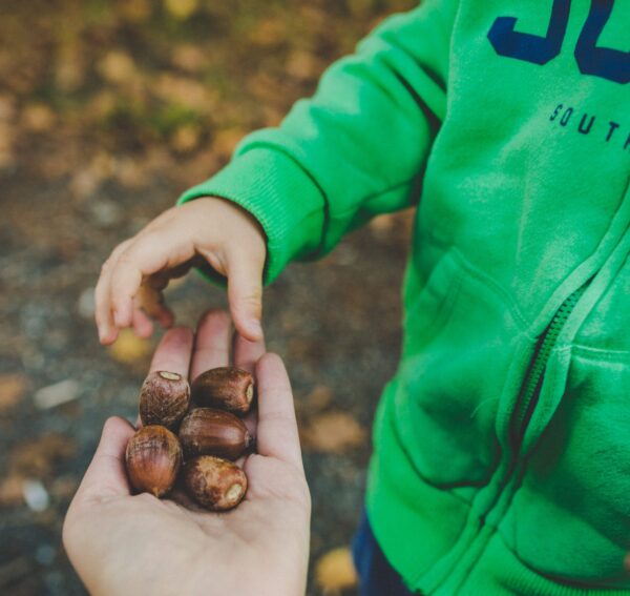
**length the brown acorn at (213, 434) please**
2.8 cm

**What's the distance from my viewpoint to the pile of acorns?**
38.5 cm

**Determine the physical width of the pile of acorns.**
5.0 cm

